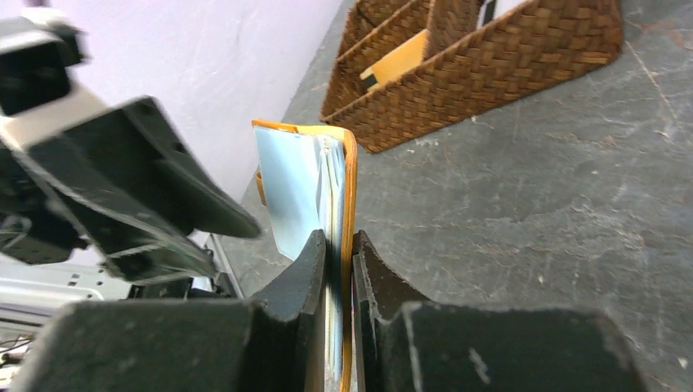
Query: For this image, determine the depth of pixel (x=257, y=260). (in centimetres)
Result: about 56.7 centimetres
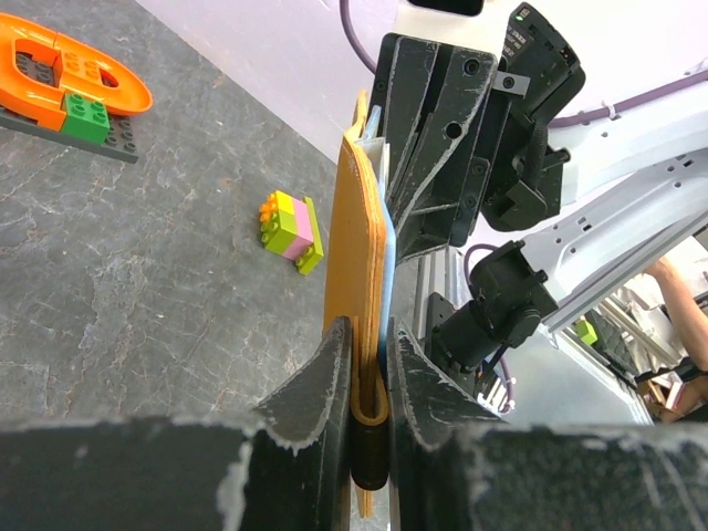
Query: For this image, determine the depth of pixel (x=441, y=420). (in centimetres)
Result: about 7.1 centimetres
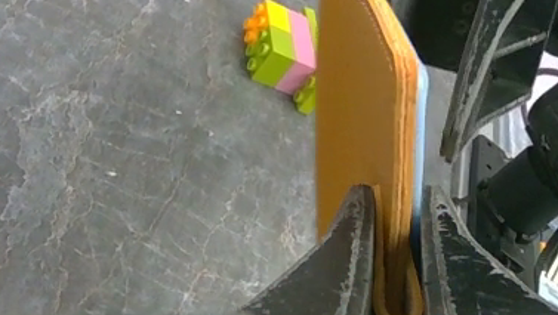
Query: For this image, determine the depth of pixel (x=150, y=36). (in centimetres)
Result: about 45.0 centimetres
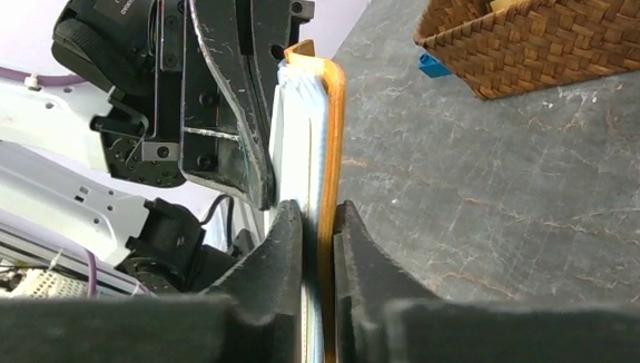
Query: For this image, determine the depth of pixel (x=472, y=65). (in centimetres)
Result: about 34.6 centimetres
